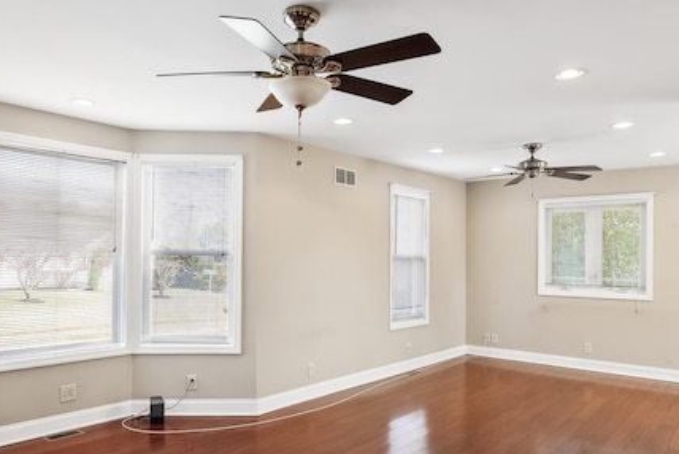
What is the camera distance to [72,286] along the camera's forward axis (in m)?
3.91

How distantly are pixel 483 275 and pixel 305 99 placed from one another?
591cm

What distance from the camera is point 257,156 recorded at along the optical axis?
454cm

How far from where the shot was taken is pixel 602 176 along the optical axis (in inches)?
270

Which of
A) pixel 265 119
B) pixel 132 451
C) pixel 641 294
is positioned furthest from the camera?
pixel 641 294

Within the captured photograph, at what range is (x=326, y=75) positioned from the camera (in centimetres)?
245

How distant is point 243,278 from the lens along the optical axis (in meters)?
4.43

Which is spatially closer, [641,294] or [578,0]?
[578,0]

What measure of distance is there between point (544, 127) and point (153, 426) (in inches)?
165

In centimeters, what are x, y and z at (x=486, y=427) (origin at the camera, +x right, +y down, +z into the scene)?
(123, 172, 431)

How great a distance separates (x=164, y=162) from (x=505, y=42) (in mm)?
2914

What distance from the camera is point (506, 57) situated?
3045 mm

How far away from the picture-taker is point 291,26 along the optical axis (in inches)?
97.8

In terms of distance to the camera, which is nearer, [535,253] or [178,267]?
[178,267]

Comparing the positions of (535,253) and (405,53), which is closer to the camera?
(405,53)

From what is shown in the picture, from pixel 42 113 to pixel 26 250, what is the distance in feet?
3.54

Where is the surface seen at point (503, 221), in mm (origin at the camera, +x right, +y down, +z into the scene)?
(2326, -54, 7542)

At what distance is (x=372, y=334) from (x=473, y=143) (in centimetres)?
235

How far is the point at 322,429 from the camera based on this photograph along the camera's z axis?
4.08m

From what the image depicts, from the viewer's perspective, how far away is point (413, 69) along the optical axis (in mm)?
3159

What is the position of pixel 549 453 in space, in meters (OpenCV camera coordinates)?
(1.54, 1.68, 3.78)

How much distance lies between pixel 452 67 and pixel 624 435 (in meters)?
3.32

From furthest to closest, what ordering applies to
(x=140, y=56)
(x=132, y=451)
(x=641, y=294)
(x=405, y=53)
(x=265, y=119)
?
(x=641, y=294)
(x=265, y=119)
(x=132, y=451)
(x=140, y=56)
(x=405, y=53)
